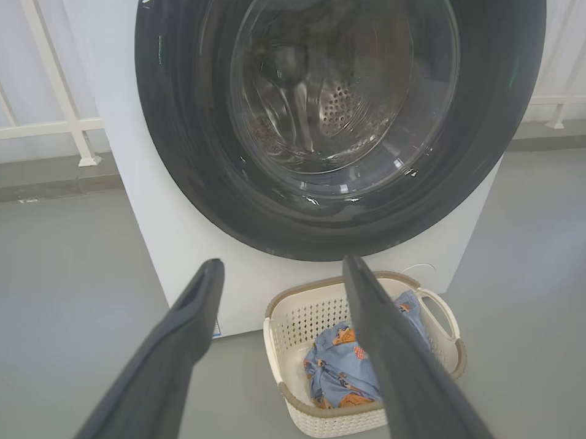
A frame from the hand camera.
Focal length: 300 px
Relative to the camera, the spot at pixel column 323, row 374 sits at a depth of 49 centimeters.
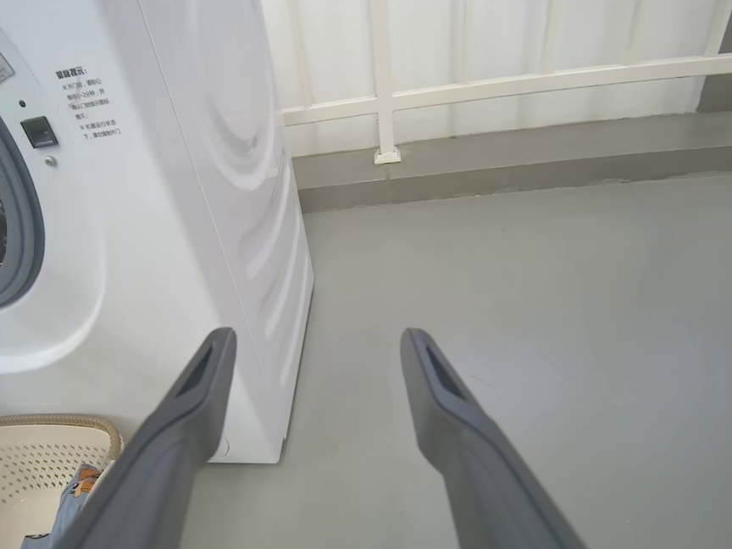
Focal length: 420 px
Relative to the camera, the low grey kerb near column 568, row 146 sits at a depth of 114 centimeters.
